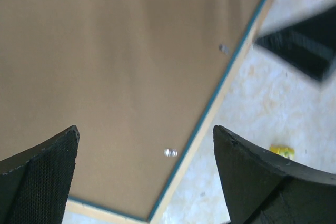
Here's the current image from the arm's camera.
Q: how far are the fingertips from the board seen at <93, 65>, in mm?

About 175 millimetres.

